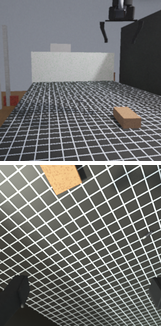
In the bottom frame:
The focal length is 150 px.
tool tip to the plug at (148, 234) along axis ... 32.0 cm
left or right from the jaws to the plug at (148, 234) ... Right
